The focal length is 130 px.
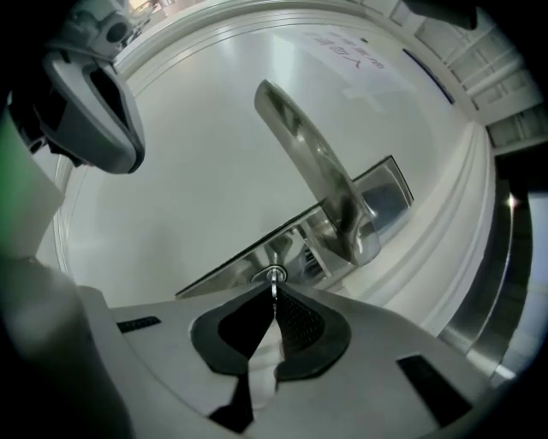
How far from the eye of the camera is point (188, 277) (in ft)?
0.431

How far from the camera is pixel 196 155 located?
0.133 meters

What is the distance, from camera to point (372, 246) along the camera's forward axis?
65 millimetres

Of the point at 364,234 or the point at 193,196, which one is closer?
the point at 364,234

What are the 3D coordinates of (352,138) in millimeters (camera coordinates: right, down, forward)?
(93, -97, 128)

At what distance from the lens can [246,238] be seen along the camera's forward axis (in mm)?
130

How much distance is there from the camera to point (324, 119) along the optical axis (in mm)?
129

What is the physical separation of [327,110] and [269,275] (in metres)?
0.205

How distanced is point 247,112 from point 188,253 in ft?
0.602

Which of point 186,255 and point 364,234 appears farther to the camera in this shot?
point 186,255

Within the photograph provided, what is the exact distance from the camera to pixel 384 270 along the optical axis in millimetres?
99

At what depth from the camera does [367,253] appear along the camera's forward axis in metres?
0.067

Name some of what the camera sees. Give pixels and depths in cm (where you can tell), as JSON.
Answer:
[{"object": "small metal key", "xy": [272, 285]}, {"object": "steel plate", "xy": [381, 200], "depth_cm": 12.0}]

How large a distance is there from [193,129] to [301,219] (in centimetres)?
17.6

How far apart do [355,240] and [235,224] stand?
0.356ft

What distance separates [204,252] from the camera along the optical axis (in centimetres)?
13.1

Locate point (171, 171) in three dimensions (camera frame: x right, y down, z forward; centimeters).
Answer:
(-13.2, -6.1, 13.3)
